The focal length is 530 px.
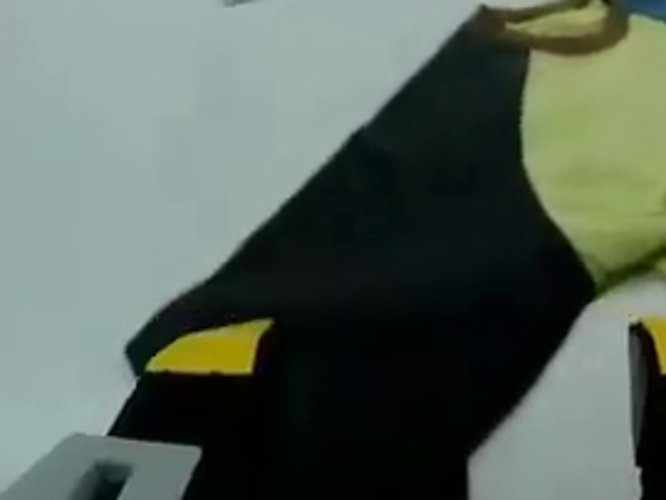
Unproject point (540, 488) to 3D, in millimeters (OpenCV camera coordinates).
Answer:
(69, 93, 171)

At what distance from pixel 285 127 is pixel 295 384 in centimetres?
14.1

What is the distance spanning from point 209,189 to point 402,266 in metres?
0.103

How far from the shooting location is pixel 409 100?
0.915 feet

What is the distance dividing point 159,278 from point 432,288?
121mm

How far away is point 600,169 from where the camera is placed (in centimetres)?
24.4

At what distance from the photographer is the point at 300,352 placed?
199mm

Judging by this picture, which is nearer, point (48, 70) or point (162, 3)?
point (48, 70)

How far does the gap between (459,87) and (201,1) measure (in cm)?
20.6

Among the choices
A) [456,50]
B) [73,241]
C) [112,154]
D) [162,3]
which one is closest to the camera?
[73,241]

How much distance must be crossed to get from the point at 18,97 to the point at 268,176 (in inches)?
7.97

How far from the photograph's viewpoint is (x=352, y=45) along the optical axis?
314 millimetres

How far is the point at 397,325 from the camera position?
20.1 centimetres

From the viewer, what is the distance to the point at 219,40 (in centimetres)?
32.1

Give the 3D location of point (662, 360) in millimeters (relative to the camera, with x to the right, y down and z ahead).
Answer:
(62, 25, 87)

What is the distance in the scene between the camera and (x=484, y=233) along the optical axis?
8.76 inches

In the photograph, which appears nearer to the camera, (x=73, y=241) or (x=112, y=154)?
(x=73, y=241)

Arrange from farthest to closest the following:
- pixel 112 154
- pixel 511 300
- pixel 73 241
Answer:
pixel 112 154, pixel 73 241, pixel 511 300

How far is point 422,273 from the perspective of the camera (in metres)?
0.215

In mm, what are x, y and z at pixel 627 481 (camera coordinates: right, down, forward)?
(102, 96, 165)

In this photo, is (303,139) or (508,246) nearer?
(508,246)

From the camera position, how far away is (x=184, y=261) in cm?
23.7

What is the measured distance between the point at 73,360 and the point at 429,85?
0.778 feet
